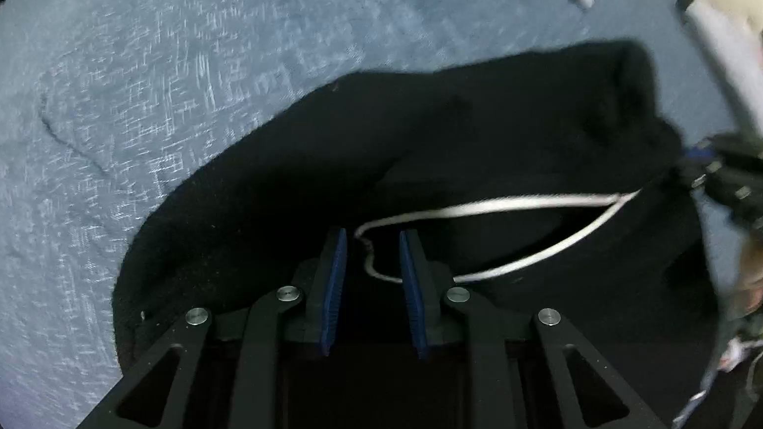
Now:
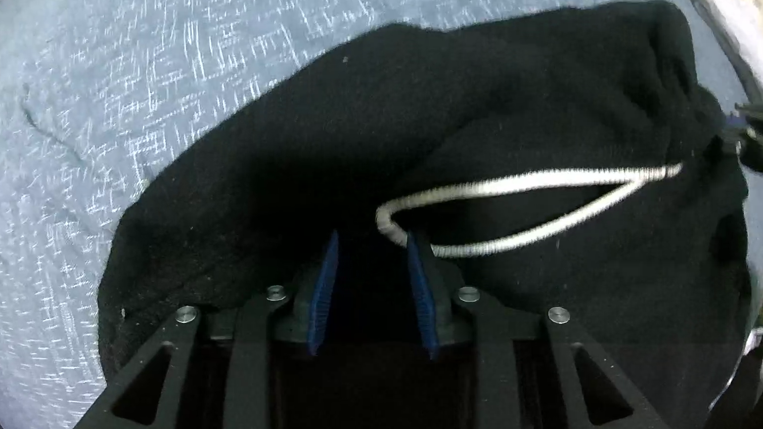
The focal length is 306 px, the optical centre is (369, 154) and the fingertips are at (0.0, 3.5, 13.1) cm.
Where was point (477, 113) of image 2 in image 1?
[448, 146]
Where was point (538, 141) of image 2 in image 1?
[504, 170]
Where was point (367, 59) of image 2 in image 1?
[353, 98]
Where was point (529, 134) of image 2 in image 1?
[495, 164]
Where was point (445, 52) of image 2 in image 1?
[420, 94]
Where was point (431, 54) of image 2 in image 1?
[408, 95]
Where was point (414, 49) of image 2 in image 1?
[392, 92]
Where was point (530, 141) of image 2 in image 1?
[497, 170]
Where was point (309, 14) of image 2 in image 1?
[305, 54]
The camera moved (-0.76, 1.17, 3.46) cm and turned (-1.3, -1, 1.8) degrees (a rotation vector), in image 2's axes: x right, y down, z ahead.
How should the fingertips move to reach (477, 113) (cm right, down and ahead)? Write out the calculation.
Same point in image 1: (448, 146)
Lens distortion: too large to triangulate
Depth by eye ~ 13.8 cm
Right of the camera ~ 5.1 cm
Down from the camera ~ -1.9 cm
Offset = (right, down, depth) - fingertips = (5.1, -1.9, 13.8) - (0.0, 3.5, 13.1) = (5.1, -5.4, 0.7) cm
Is that point where the fingertips would close? no
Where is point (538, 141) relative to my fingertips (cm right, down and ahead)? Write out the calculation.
Same point in image 1: (504, 170)
Lens distortion: too large to triangulate
Depth by eye ~ 13.6 cm
Right of the camera ~ 8.4 cm
Down from the camera ~ -0.7 cm
Offset = (right, down, depth) - fingertips = (8.4, -0.7, 13.6) - (0.0, 3.5, 13.1) = (8.4, -4.2, 0.5) cm
Is that point where the fingertips would close? no
